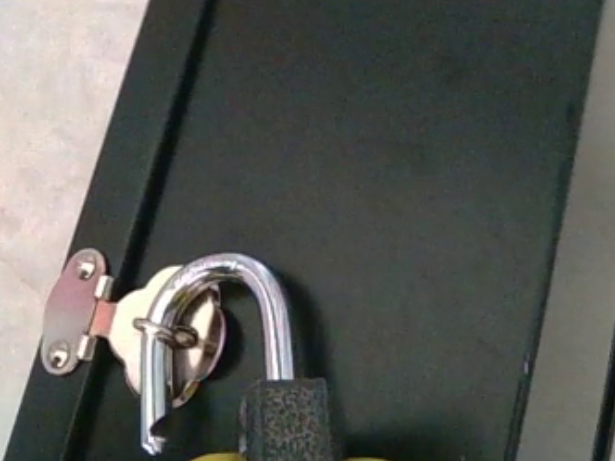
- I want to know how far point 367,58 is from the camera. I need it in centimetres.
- Point 367,58 sits about 11.9 cm away.
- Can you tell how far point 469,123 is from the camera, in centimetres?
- Maybe 10.7 cm.
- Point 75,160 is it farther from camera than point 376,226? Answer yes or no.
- Yes
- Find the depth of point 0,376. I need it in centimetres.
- Around 38.5 cm.
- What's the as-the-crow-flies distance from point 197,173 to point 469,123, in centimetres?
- Somewhere around 4.8 cm.
